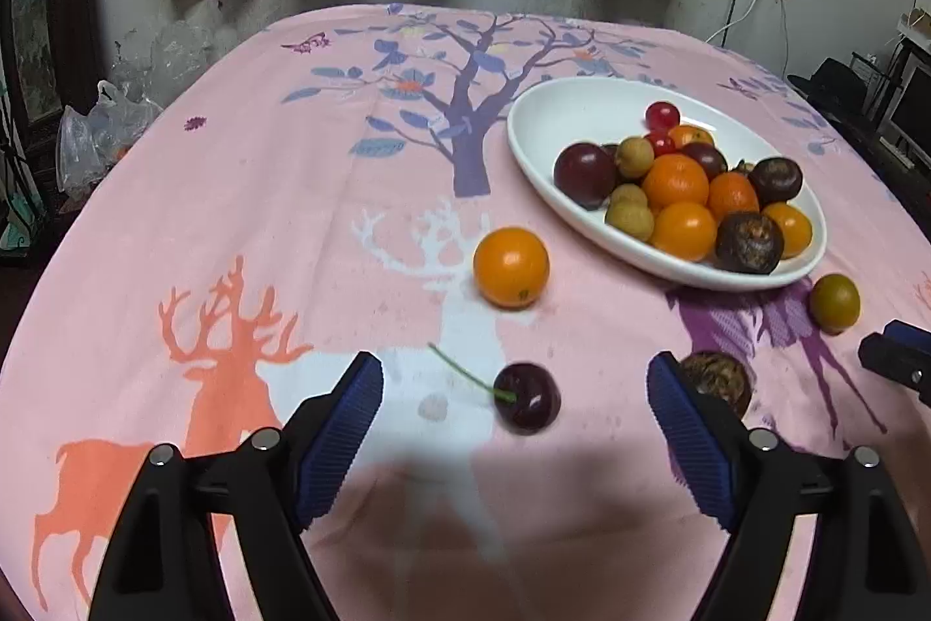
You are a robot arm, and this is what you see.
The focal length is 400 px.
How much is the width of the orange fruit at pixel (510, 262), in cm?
3.5 cm.
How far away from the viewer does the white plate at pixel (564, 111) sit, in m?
0.326 m.
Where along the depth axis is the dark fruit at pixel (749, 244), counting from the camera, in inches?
7.7 in.
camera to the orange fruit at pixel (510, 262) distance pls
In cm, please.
18.5 cm.
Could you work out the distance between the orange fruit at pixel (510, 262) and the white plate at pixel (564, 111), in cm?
19.4 cm.
